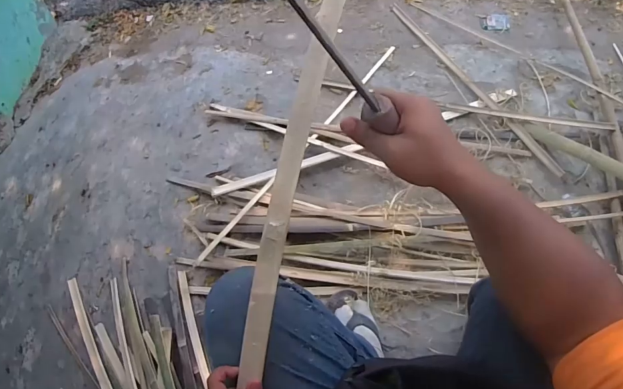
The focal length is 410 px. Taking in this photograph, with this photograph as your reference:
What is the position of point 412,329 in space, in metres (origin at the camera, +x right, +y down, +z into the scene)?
(0.205, 0.301, 0.845)

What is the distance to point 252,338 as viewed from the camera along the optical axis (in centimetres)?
44.8

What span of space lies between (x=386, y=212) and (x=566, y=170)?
1.580 ft

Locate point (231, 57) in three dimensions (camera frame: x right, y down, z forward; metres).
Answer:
(-0.301, -0.469, 1.385)

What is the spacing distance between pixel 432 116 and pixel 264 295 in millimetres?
264

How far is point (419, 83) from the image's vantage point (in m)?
1.156

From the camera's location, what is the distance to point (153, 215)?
1.082 meters

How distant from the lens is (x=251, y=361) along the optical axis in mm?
442

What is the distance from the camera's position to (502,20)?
1.211 metres

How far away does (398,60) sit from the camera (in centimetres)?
122.7

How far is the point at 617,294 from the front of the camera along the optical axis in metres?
0.288

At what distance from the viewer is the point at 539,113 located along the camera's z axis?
3.298ft

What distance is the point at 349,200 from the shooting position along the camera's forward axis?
104.6 centimetres

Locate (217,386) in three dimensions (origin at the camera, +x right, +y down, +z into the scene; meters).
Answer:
(-0.116, 0.216, 0.420)
